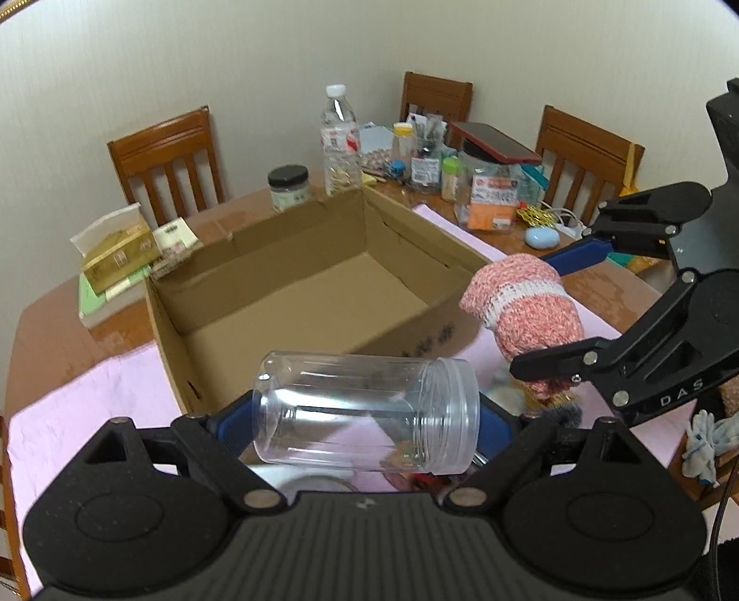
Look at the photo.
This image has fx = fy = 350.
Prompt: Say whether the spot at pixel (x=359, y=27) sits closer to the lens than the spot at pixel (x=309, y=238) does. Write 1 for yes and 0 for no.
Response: 0

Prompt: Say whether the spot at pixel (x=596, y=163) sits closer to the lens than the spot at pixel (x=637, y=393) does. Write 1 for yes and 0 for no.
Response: 0

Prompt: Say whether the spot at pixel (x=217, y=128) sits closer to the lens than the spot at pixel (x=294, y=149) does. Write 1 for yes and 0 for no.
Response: 1

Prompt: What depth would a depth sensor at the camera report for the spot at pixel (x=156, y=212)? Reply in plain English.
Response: From the lens, the spot at pixel (x=156, y=212) is about 42.5 inches away.

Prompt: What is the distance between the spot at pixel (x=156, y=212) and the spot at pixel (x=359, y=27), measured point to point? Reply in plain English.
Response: The distance of the spot at pixel (x=156, y=212) from the spot at pixel (x=359, y=27) is about 43.5 inches.

